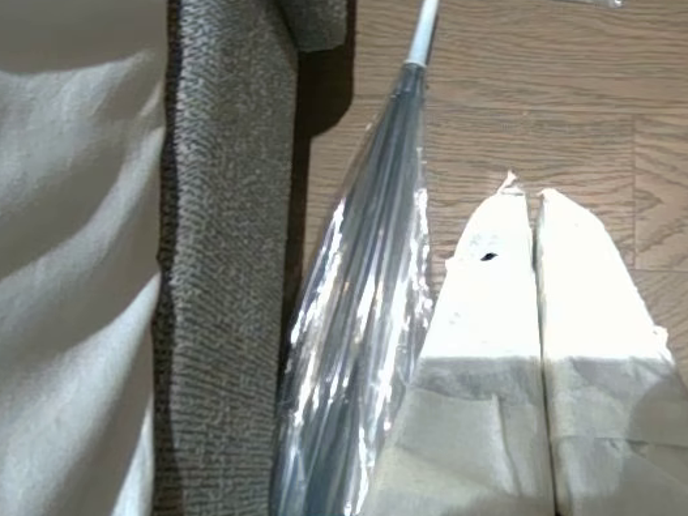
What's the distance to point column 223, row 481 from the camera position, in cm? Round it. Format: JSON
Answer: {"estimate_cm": 44}
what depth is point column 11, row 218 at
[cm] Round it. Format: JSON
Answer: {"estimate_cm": 25}
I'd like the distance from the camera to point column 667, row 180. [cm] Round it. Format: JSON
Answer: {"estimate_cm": 67}
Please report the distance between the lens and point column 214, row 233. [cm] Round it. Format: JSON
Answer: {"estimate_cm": 42}
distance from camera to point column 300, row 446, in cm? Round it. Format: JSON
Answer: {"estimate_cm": 60}
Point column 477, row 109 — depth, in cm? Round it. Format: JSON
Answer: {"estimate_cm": 71}
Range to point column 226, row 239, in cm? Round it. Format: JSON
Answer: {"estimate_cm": 43}
